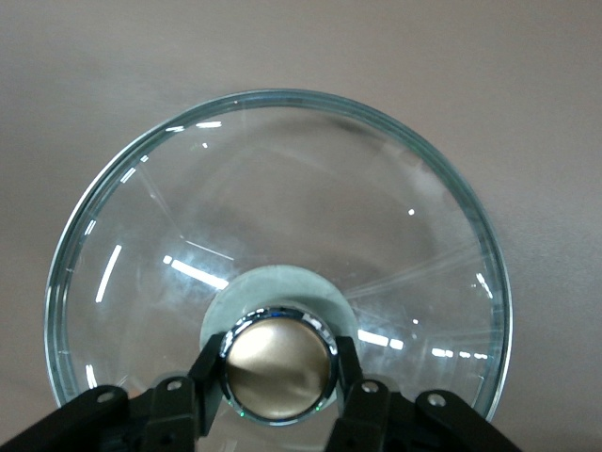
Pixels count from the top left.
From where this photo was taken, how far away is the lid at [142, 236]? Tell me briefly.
Approximately 21.3 centimetres.

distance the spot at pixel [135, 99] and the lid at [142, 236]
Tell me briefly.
Roughly 9.5 centimetres.

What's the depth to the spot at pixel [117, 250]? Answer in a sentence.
The depth is 21.2 centimetres.

